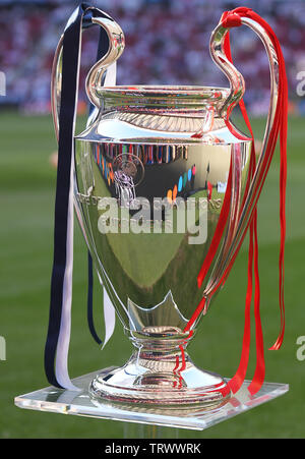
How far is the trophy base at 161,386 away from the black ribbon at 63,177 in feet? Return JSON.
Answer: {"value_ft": 1.4}
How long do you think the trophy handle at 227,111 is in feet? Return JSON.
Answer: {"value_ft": 1.7}
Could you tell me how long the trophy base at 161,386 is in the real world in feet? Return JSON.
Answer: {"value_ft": 0.8}
